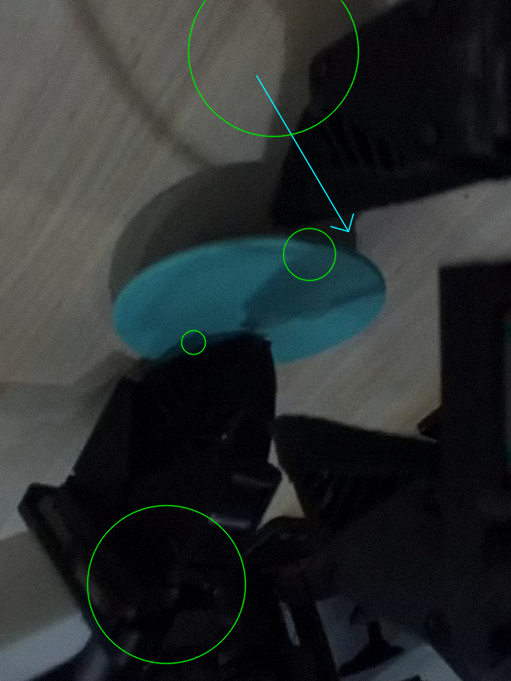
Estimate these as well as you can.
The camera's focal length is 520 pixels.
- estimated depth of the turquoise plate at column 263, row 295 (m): 0.22
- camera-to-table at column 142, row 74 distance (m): 0.17
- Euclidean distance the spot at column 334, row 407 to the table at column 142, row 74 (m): 0.23
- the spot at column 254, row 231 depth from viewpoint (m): 0.22
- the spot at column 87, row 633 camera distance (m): 0.20
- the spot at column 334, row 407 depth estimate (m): 0.34
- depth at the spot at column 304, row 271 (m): 0.20
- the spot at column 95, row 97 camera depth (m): 0.17
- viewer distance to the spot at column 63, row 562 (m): 0.21
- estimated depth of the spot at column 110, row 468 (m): 0.23
